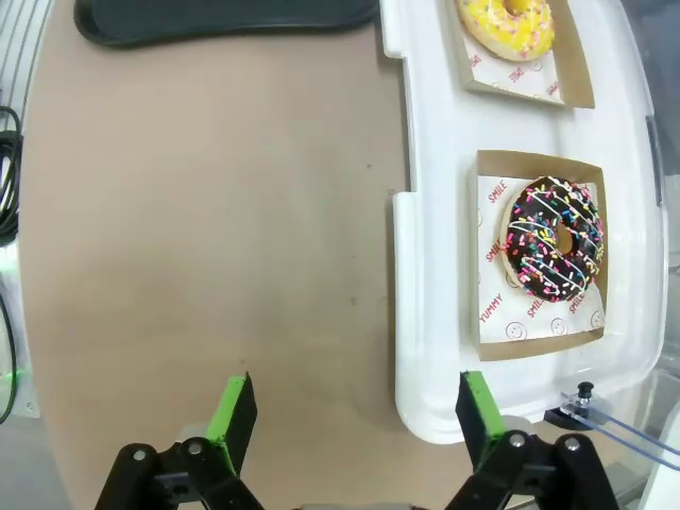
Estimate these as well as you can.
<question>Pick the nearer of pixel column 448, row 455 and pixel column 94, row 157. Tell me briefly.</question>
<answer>Pixel column 94, row 157.</answer>
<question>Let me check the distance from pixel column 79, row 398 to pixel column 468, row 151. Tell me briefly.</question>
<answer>0.352 m</answer>
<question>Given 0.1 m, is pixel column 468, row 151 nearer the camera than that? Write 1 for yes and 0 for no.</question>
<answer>0</answer>
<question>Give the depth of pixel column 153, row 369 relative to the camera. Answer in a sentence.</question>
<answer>I'd say 0.243 m.</answer>
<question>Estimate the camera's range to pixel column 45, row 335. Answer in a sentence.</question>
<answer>It's about 0.228 m away.</answer>
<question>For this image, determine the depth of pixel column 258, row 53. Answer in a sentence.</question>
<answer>Pixel column 258, row 53 sits about 0.248 m away.</answer>
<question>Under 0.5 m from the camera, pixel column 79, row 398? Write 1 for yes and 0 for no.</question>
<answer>1</answer>
